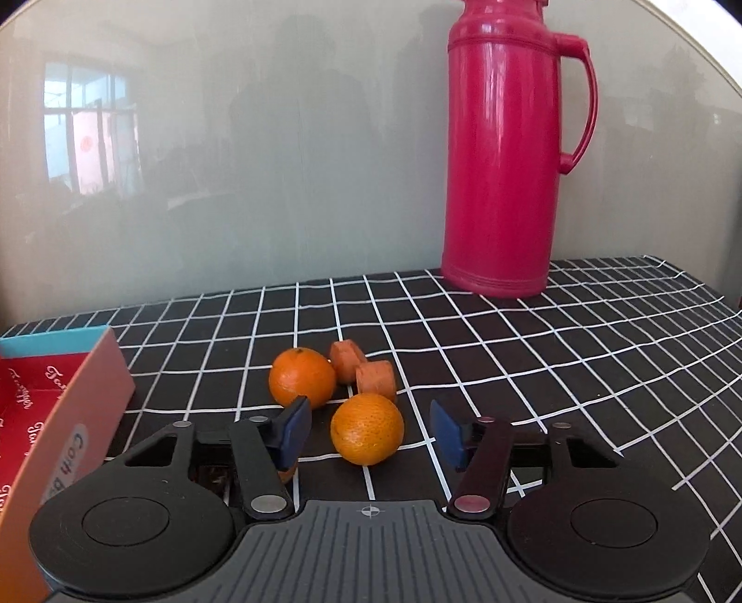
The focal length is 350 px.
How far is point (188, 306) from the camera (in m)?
0.358
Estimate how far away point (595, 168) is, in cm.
43.2
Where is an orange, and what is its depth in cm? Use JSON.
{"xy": [367, 428], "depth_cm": 16.6}
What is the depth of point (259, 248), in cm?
41.2
